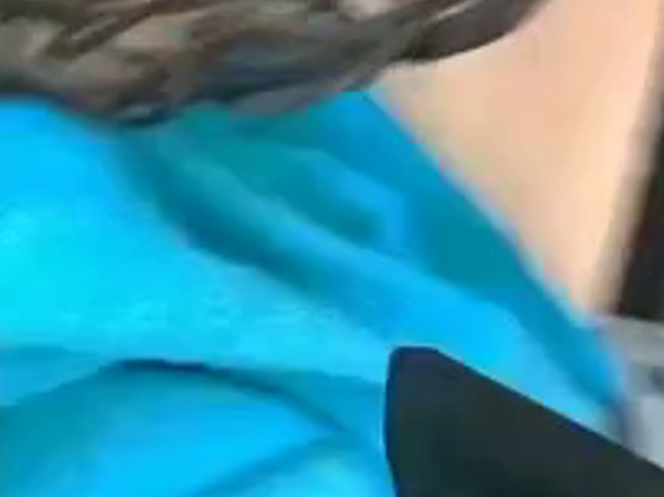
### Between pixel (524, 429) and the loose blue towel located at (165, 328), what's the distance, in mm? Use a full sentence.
The actual distance between pixel (524, 429) and the loose blue towel located at (165, 328) is close to 155 mm.

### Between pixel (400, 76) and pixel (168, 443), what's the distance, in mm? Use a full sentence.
The actual distance between pixel (400, 76) and pixel (168, 443) is close to 121 mm.

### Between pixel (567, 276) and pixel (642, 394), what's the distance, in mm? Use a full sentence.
The actual distance between pixel (567, 276) and pixel (642, 394) is close to 40 mm.

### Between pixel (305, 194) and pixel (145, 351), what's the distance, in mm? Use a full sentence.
The actual distance between pixel (305, 194) and pixel (145, 351) is close to 68 mm.

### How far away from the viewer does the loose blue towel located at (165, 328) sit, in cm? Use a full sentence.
The loose blue towel located at (165, 328) sits 24 cm from the camera.

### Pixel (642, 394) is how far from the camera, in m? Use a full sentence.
Seen from the camera, pixel (642, 394) lies at a depth of 0.32 m.

